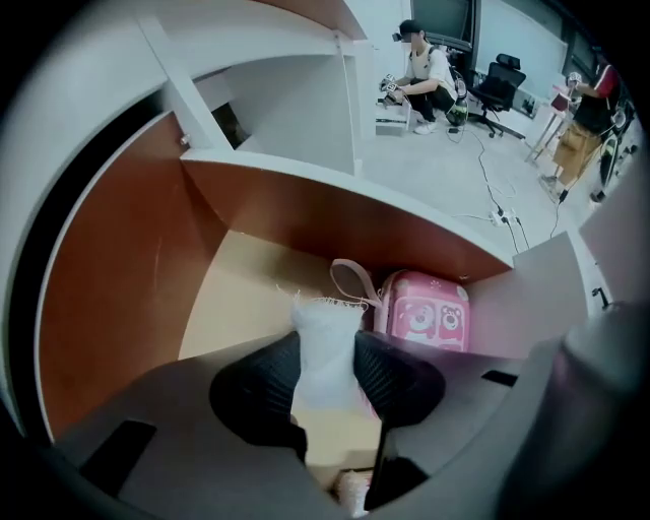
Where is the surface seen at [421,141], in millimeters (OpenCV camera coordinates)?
(959, -1132, 1155)

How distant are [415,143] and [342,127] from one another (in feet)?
3.955

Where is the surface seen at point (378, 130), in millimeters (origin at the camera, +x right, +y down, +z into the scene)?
(516, -1213, 1191)

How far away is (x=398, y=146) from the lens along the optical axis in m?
1.153

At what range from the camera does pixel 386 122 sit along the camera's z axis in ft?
3.080

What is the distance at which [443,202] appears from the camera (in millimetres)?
824

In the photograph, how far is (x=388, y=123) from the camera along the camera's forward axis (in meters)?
0.943

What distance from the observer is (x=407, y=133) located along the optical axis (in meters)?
1.238

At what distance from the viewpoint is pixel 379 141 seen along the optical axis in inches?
48.25

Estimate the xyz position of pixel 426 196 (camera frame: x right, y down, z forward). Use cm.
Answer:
(66.6, -39.3, 86.7)

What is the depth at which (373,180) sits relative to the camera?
3.294ft

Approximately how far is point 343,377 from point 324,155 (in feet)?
2.455

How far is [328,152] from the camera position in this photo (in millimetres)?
597

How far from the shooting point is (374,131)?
1134mm
